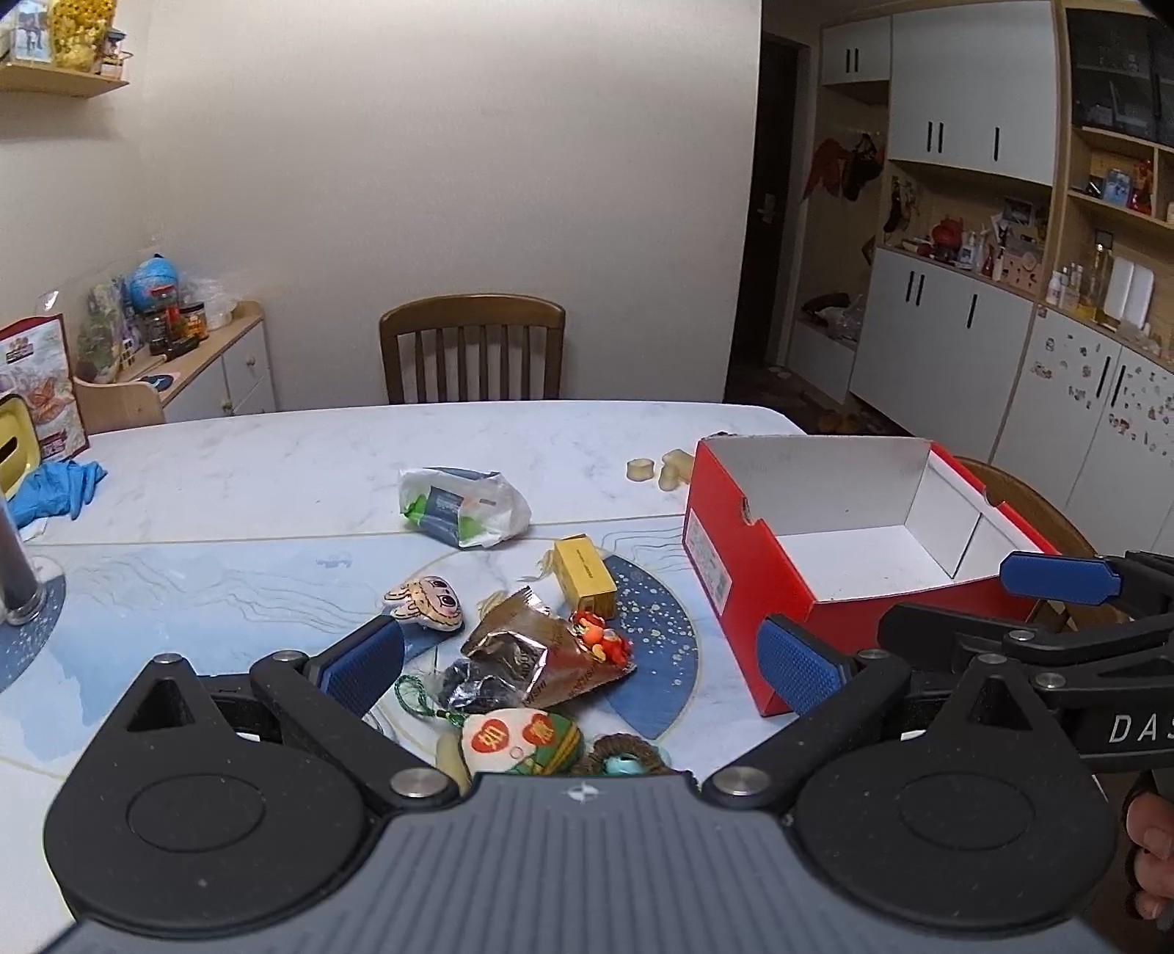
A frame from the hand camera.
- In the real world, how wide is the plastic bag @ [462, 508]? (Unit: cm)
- Approx. 7.1cm.
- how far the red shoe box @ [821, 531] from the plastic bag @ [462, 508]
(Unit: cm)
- Approx. 36.2cm.
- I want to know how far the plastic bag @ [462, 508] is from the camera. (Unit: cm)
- Approx. 47.7cm.
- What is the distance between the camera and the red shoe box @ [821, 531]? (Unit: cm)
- Approx. 53.7cm.
